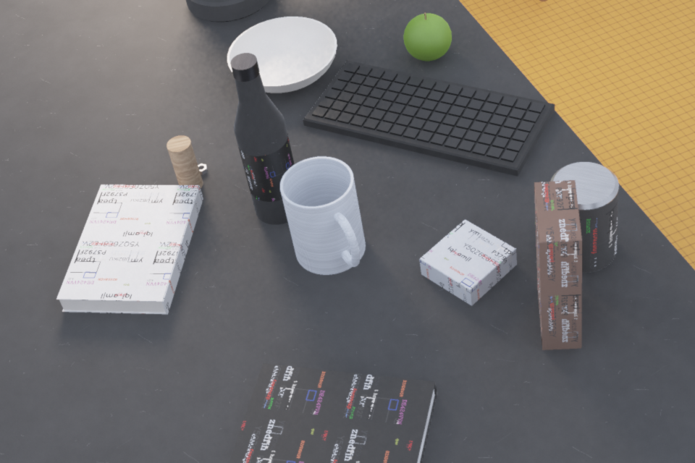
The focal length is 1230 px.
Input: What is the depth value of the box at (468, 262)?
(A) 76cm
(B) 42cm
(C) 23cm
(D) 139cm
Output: D
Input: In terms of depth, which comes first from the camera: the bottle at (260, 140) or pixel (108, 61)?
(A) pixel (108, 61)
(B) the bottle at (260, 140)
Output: B
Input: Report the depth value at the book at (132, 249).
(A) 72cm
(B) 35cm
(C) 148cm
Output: C
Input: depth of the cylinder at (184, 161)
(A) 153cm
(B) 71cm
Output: A
